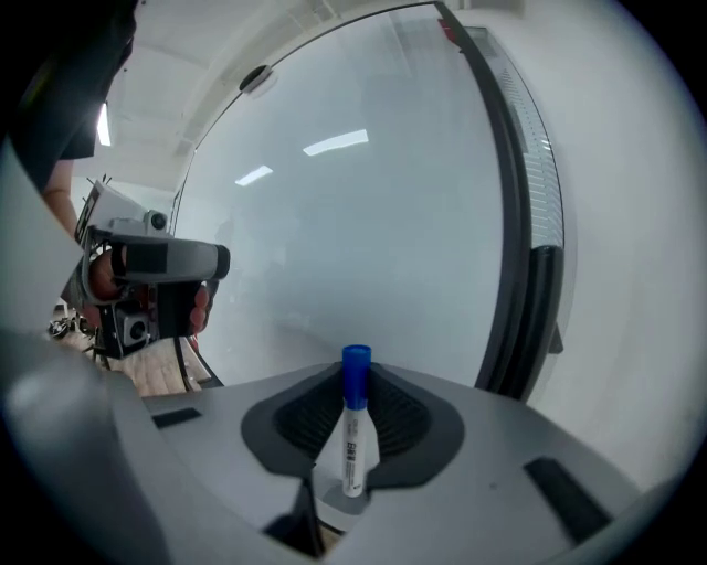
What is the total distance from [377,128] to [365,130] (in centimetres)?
1.3

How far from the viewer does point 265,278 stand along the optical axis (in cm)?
20.1

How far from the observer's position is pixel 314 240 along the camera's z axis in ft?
0.54

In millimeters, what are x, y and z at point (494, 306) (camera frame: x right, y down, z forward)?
(99, 17, 98)

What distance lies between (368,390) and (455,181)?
0.537ft

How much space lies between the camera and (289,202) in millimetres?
181

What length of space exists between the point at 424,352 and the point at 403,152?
0.17 meters

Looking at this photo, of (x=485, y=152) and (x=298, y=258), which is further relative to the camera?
(x=298, y=258)

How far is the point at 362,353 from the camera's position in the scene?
0.10 metres

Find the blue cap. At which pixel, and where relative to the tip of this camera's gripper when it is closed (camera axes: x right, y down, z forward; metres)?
(356, 368), offset (0.008, 0.002, -0.008)

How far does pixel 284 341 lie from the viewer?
0.19 metres

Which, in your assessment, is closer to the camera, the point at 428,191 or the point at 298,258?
the point at 428,191

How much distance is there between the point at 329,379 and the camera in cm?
8.8

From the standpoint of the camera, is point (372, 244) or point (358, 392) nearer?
point (358, 392)

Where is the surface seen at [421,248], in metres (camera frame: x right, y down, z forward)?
(0.051, -0.025, 0.121)

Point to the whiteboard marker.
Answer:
(351, 436)

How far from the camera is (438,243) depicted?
115 millimetres

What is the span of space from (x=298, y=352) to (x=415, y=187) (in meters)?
0.20

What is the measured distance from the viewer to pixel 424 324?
0.397 ft
